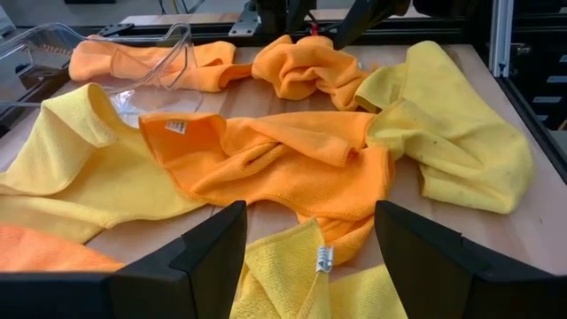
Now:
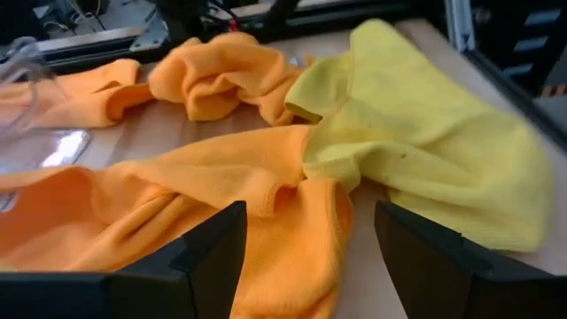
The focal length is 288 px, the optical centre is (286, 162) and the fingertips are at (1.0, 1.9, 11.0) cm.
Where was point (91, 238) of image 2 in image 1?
[219, 163]
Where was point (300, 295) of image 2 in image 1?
[358, 210]
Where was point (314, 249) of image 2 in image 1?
[370, 190]
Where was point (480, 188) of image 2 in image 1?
[482, 170]
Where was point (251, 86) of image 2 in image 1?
[330, 79]
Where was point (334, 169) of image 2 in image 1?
[387, 143]
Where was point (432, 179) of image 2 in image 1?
[451, 160]
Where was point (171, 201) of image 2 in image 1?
[274, 147]
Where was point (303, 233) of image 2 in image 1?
[362, 180]
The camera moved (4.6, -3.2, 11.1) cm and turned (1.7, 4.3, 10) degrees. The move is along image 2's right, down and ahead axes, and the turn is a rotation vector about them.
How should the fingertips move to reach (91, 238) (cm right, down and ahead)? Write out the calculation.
Same point in image 1: (219, 163)
Lens distortion: small
Corrected for the turn = (219, 163) rotated by (-1.7, -4.3, -10) degrees = (198, 185)
Parallax in x = 198 − 91 = 107 px
Pixels from centre = 198 − 286 = -88 px
Depth = (focal length × move right − pixels from centre × move ahead) / parallax = (288 × 4.6 − (-88) × 11.1) / 107 = (1324.8 − (-976.8)) / 107 = 2301.6 / 107 = 21.5 cm
Right of the camera ≈ -14.7 cm
Down from the camera ≈ 5.8 cm
From the fingertips = (right, down, depth) − fingertips = (-14.7, 5.8, 21.5) − (1.0, 1.9, 11.0) = (-15.7, 3.9, 10.5) cm
Is that point where the fingertips would close? no
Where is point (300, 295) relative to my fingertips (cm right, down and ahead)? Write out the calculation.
Same point in image 1: (358, 210)
Lens distortion: small
Corrected for the turn = (358, 210) rotated by (-1.7, -4.3, -10) degrees = (344, 207)
Parallax in y = 207 − 295 = -88 px
Pixels from centre = 207 − 162 = 45 px
Depth = (focal length × move down − pixels from centre × move ahead) / parallax = (288 × (-3.2) − 45 × 11.1) / (-88) = (-921.6 − 499.5) / (-88) = -1421.1 / (-88) = 16.1 cm
Right of the camera = (x − centre x) × depth / focal length = (300 − 286) × 16.1 / 288 = 0.8 cm
Down from the camera = (y − centre y) × depth / focal length = (295 − 162) × 16.1 / 288 = 7.4 cm
From the fingertips = (right, down, depth) − fingertips = (0.8, 7.4, 16.1) − (1.0, 1.9, 11.0) = (-0.2, 5.5, 5.1) cm
Is that point where the fingertips would close? no
